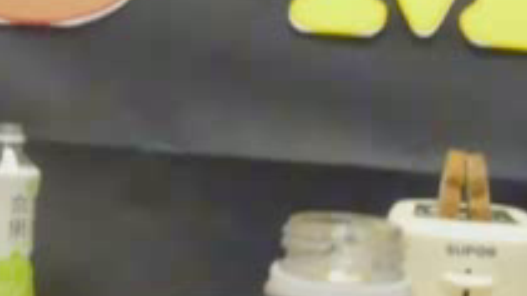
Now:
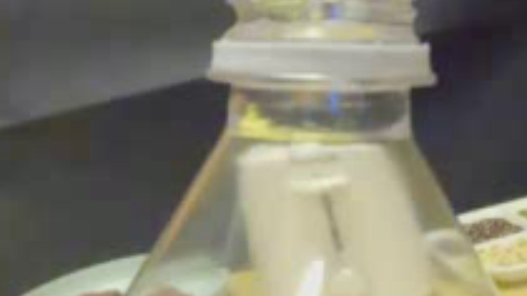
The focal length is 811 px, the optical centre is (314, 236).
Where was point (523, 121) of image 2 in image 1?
out of view
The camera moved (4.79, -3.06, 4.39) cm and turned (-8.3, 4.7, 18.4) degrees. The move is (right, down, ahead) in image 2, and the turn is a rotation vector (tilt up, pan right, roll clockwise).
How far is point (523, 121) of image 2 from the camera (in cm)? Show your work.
Same point in image 1: out of view, so can't triangulate
Estimated depth ≈ 85.9 cm
